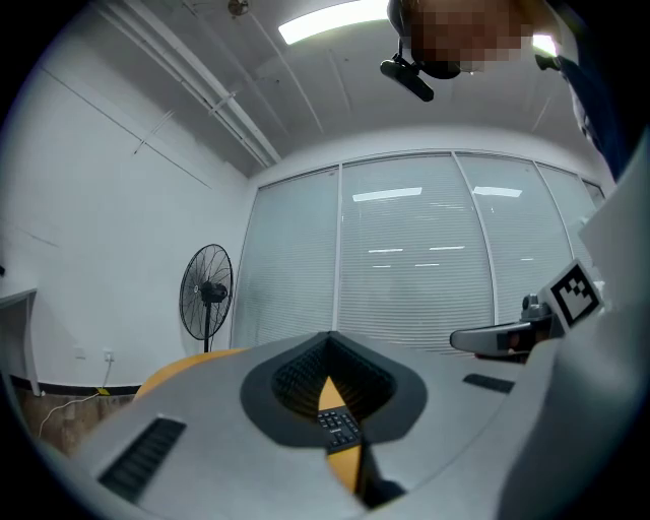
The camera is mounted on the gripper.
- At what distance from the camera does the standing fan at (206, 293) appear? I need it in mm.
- 915 mm
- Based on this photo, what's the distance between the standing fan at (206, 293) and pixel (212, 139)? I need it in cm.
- 146.7 cm
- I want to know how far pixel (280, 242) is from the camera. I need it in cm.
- 121.9 cm
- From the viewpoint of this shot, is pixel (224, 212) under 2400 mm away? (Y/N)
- Y
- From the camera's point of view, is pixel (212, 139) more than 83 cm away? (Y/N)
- Y
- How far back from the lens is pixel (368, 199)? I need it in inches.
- 39.8 in
